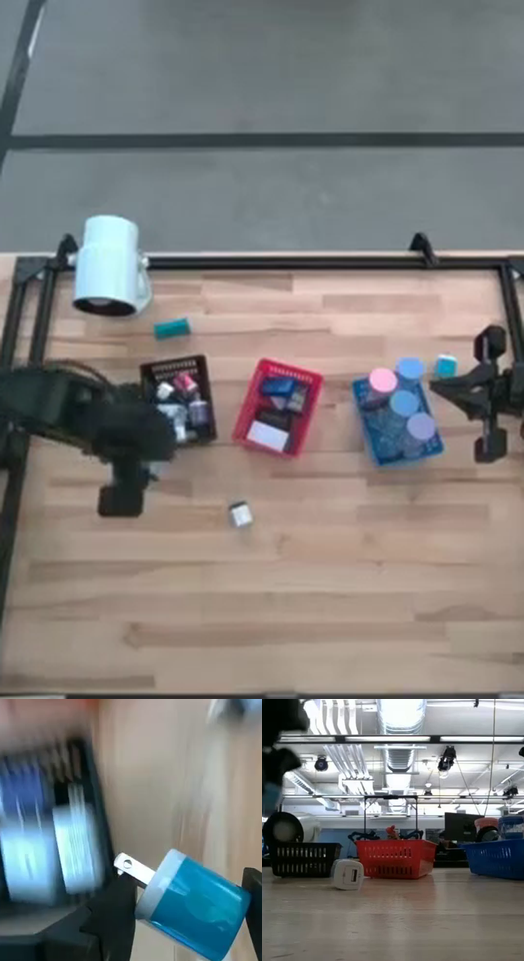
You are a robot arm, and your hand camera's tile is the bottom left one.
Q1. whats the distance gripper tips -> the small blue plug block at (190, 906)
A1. 2.5 centimeters

